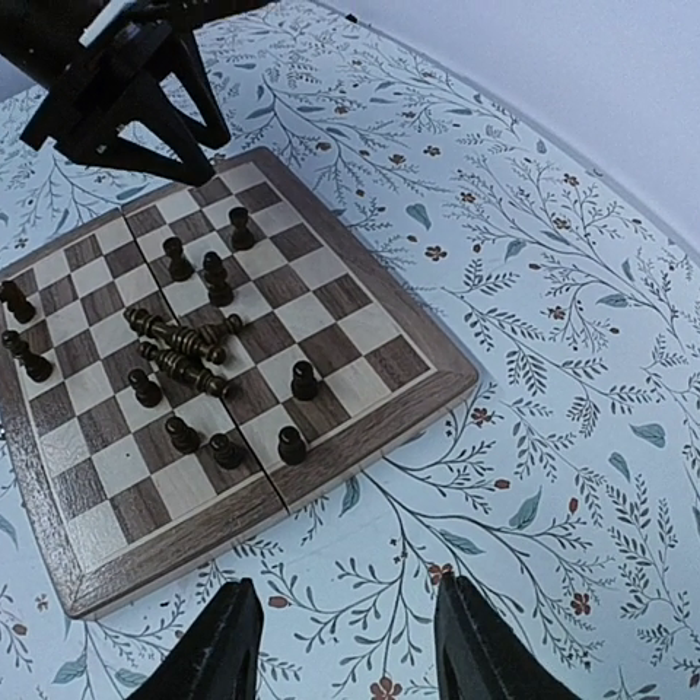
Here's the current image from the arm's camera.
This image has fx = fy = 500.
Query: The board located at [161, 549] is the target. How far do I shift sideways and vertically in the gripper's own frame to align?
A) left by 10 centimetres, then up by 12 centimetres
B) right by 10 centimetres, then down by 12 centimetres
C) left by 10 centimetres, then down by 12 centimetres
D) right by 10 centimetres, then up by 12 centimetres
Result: C) left by 10 centimetres, then down by 12 centimetres
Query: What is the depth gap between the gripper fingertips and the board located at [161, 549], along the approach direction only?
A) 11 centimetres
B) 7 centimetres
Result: A) 11 centimetres
